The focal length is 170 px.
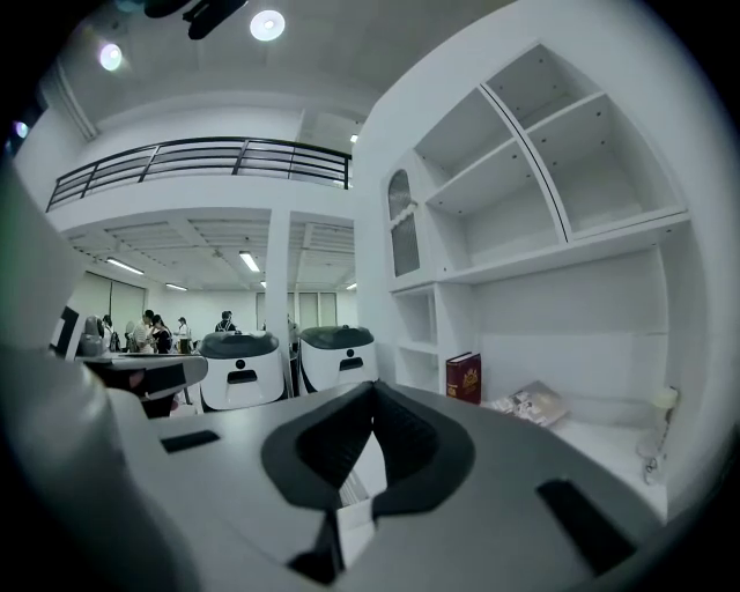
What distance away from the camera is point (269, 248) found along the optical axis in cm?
172.6

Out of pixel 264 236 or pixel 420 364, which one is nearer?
pixel 420 364

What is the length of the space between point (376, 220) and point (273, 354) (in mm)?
1404

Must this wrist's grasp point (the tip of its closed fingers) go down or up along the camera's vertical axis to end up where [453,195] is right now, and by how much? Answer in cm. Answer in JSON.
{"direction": "up", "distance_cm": 43.5}

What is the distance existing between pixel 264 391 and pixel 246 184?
222.1 cm

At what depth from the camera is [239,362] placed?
818mm

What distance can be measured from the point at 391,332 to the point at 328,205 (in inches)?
69.07

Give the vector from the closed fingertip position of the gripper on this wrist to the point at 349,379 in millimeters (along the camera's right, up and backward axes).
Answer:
(-153, -522, -1009)

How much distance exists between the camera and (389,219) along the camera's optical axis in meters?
0.867

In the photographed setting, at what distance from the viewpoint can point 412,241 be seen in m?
0.706

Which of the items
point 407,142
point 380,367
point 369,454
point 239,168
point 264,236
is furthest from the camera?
point 264,236

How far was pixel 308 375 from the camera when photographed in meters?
1.095

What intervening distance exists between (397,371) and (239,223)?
311.5cm

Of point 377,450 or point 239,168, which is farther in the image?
point 239,168

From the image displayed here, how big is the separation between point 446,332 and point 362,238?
1.570 m

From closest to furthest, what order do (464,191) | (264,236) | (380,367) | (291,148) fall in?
1. (464,191)
2. (380,367)
3. (291,148)
4. (264,236)

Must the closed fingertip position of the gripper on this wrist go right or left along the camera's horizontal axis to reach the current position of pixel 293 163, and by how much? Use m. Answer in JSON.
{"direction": "left", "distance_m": 1.173}

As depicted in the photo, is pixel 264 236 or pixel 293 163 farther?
pixel 264 236

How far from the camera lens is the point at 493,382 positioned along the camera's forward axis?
2.013 ft

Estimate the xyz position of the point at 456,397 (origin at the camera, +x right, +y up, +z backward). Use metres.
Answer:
(0.290, -0.358, -0.530)

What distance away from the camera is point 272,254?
1733mm

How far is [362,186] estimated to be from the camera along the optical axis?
6.354 ft

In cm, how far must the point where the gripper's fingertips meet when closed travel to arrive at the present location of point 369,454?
50.0

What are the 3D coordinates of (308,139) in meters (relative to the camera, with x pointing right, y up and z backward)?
(-1.410, 3.377, -2.910)

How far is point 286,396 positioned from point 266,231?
9.010 ft

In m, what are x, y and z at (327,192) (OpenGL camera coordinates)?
(-0.597, 1.350, -2.066)

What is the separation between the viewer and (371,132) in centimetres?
170.8
